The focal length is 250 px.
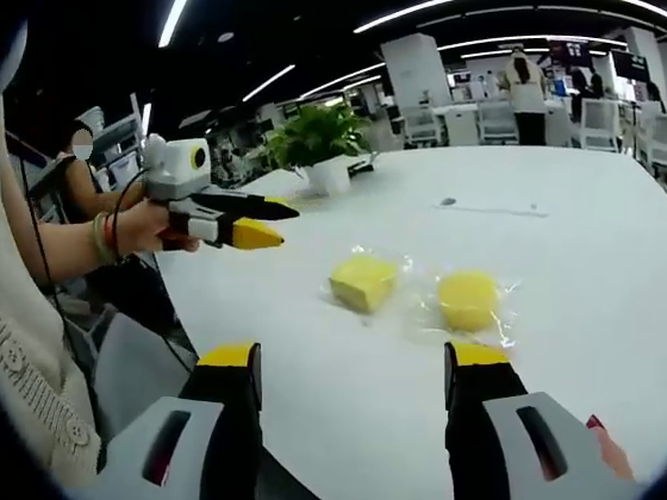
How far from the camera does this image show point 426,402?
0.691 feet

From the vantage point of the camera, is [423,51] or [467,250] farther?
[423,51]

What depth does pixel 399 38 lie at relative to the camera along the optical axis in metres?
3.625

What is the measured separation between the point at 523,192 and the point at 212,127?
6237 mm

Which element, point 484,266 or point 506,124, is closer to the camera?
point 484,266

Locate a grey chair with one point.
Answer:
(130, 370)

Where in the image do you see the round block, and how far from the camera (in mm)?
(468, 299), 258 mm

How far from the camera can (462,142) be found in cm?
262.6

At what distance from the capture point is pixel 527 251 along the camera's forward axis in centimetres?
32.2

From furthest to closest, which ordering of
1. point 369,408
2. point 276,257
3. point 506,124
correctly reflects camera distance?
point 506,124, point 276,257, point 369,408

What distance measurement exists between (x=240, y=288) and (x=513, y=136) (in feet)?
10.360

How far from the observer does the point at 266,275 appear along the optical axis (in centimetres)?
54.8

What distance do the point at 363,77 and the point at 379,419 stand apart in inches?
238.58

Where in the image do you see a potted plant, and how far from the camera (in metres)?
[318,144], 0.735 metres

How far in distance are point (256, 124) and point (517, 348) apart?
20.485ft

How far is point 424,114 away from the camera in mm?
2956

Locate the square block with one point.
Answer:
[363,281]

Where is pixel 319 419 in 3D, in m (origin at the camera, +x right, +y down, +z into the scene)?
(-0.019, 0.189, 0.233)

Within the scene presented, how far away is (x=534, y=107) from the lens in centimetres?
162.4

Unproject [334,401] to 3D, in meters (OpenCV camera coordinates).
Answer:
(-0.002, 0.174, 0.249)

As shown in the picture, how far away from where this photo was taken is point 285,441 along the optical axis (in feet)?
0.711
